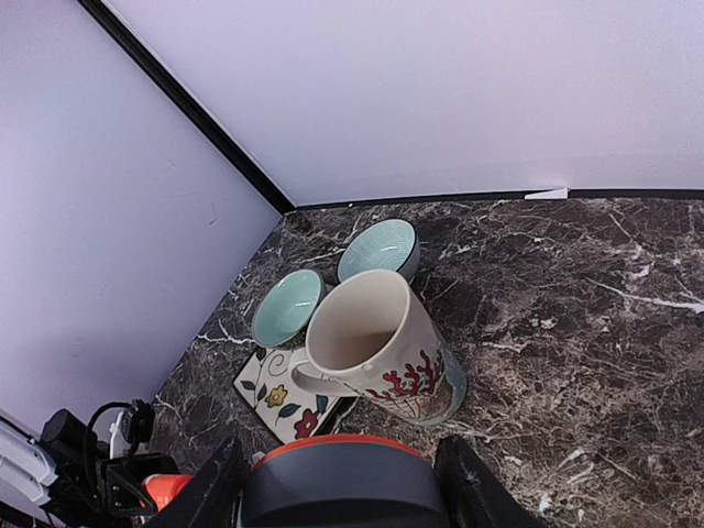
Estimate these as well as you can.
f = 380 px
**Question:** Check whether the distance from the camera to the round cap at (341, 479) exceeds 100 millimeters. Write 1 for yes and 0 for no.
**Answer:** 0

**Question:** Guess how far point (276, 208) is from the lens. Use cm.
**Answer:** 91.5

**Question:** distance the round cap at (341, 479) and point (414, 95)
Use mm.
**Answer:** 473

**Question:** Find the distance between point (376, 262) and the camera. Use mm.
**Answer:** 494

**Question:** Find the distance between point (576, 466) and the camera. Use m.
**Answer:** 0.220

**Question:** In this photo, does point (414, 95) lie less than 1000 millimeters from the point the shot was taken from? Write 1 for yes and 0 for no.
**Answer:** 1

